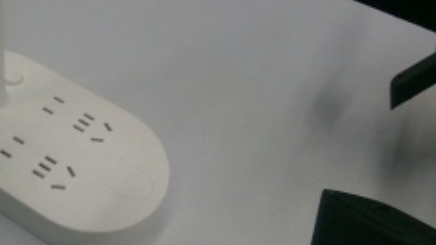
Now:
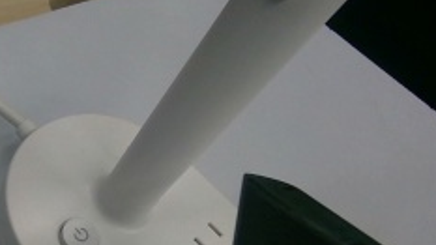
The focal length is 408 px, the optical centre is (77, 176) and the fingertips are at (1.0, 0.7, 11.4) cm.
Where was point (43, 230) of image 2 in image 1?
out of view
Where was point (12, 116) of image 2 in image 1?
out of view
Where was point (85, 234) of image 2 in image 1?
out of view
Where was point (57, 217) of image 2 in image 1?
out of view
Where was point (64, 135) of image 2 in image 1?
out of view
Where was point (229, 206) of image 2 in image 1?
[70, 84]
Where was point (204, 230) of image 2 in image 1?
[50, 101]
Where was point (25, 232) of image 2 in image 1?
out of view
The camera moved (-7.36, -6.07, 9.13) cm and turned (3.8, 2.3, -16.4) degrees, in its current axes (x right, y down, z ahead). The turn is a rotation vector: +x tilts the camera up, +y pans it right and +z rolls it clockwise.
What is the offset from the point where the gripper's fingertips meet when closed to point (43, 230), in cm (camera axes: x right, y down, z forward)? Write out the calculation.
Same point in image 1: out of view, so can't triangulate
Depth by eye: about 15.7 cm
Right of the camera = (x - centre x) * depth / focal length = (43 - 77) * 15.7 / 408 = -1.3 cm
Down from the camera = (y - centre y) * depth / focal length = (230 - 176) * 15.7 / 408 = 2.1 cm
Offset = (right, down, depth) - fingertips = (-1.3, 2.1, 15.7) - (1.0, 0.7, 11.4) = (-2.3, 1.4, 4.3) cm
Is that point where the fingertips would close? no
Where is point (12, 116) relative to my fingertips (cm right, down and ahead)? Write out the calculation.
Same point in image 1: out of view, so can't triangulate
Depth by eye: about 20.4 cm
Right of the camera = (x - centre x) * depth / focal length = (12 - 77) * 20.4 / 408 = -3.2 cm
Down from the camera = (y - centre y) * depth / focal length = (116 - 176) * 20.4 / 408 = -3.0 cm
Offset = (right, down, depth) - fingertips = (-3.2, -3.0, 20.4) - (1.0, 0.7, 11.4) = (-4.2, -3.7, 9.0) cm
Is that point where the fingertips would close? no
